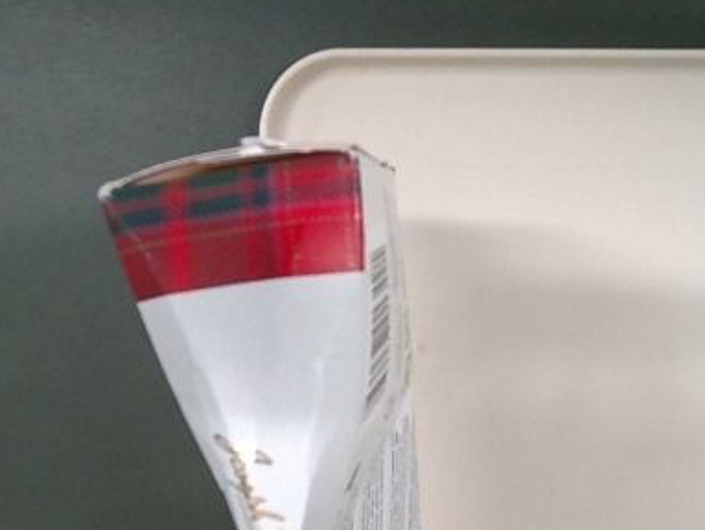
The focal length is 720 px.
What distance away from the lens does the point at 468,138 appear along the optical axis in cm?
31.2

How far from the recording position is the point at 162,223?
4.43 inches

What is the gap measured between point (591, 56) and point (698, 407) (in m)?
0.169

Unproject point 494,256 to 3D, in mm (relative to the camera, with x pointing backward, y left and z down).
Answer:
(-318, -63, -3)

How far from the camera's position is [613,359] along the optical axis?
32.5cm

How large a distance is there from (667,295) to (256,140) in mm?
196

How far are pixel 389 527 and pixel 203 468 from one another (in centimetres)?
15.8

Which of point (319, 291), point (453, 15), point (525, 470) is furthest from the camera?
point (525, 470)

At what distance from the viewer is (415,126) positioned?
31.0cm

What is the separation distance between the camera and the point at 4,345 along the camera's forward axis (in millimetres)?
319

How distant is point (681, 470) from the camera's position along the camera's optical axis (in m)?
0.333

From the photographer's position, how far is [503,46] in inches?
12.13

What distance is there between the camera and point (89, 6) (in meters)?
0.303

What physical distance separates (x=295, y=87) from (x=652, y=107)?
0.503 feet

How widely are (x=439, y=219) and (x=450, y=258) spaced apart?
0.018 m

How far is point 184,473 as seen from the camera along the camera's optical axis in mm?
329

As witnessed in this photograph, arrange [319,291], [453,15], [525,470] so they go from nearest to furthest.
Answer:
[319,291], [453,15], [525,470]

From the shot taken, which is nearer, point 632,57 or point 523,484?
point 632,57

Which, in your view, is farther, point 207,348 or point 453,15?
point 453,15

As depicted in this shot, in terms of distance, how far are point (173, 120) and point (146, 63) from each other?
25mm

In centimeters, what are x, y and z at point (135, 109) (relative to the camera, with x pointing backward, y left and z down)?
(-30.8, 9.0, -6.4)

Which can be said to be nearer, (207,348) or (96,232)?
(207,348)

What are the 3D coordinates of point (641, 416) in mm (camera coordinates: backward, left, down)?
(-329, -138, 72)
